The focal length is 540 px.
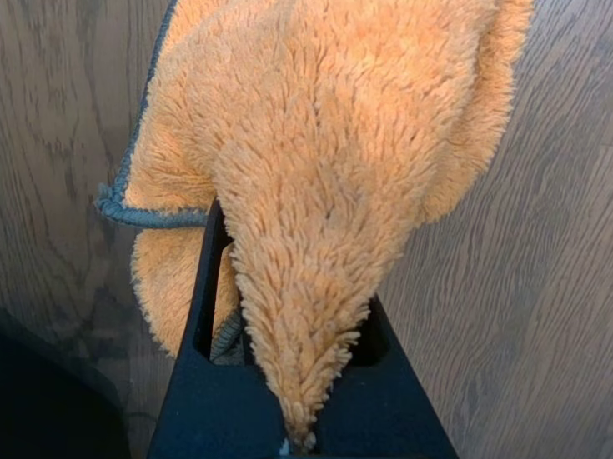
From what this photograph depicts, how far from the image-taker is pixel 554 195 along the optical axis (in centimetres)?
47.8

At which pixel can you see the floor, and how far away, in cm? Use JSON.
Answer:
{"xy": [610, 248], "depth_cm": 50.9}

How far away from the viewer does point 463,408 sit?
0.584 m

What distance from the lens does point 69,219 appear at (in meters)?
0.475

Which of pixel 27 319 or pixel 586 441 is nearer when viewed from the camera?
pixel 27 319

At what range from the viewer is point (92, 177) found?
45.7 cm

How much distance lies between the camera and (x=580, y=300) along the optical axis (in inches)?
20.94

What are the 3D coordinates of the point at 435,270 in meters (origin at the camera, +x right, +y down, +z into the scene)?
(0.115, 0.037, 0.505)

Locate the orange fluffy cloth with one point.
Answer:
(344, 82)

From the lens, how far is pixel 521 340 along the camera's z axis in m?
0.548

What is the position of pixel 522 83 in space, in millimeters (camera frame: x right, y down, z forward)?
(165, -114, 433)

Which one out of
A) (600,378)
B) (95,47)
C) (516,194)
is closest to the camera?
(95,47)

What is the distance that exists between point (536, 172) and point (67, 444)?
18.17 inches

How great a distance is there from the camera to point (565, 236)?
19.60 inches

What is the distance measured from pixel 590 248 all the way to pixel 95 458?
480 mm

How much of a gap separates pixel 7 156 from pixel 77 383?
0.249m

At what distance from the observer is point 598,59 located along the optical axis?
1.411 feet

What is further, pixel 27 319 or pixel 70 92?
pixel 27 319

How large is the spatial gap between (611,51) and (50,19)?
436 mm
